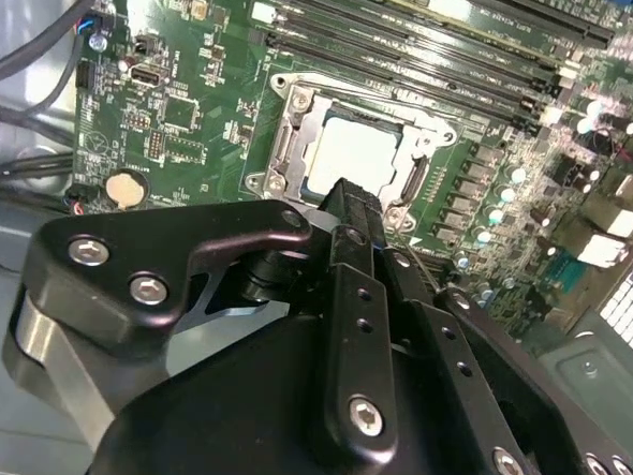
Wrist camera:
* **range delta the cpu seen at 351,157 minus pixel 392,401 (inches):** 6
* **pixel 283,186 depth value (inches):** 9
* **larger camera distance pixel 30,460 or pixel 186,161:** pixel 186,161
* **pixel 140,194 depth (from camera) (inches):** 9
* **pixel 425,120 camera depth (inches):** 9
